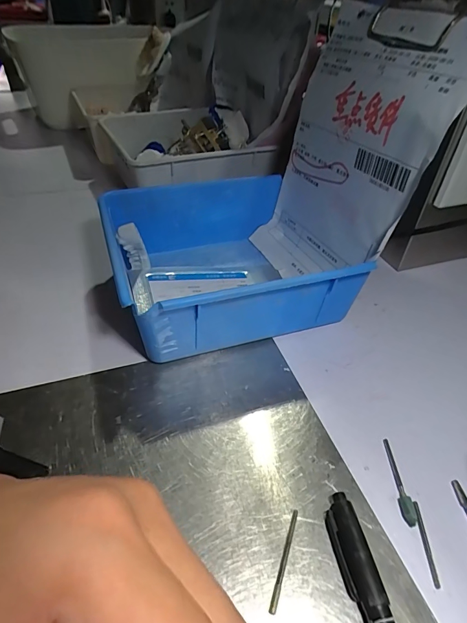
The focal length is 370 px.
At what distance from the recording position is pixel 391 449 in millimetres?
219

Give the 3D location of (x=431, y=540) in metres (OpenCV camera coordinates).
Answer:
(0.098, 0.113, 0.184)

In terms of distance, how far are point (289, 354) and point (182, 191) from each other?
0.535ft

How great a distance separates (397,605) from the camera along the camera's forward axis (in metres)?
0.164

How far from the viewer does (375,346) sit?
0.924 ft

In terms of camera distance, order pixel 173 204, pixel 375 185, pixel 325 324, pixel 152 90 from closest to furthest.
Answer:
pixel 375 185 → pixel 325 324 → pixel 173 204 → pixel 152 90

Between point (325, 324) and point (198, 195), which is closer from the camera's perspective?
point (325, 324)

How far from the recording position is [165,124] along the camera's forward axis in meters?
0.466

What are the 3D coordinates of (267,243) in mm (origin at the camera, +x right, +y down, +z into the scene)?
(32, -65, 357)

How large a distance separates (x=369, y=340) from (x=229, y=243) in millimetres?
158

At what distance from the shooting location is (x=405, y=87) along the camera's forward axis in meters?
0.224

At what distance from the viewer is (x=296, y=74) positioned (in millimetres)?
343

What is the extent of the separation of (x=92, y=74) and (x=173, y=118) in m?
0.130

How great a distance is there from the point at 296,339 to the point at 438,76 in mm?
182

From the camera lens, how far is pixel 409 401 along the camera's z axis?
248mm

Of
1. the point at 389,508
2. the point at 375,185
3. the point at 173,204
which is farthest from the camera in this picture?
the point at 173,204

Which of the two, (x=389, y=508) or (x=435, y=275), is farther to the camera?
(x=435, y=275)

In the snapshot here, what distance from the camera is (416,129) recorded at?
21.5 centimetres

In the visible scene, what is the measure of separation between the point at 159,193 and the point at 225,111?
0.170 metres

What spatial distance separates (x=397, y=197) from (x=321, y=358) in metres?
0.117

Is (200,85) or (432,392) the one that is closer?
(432,392)

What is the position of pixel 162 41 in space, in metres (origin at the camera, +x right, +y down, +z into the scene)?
(-0.089, -0.335, 0.465)

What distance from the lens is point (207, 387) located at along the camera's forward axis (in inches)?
9.58
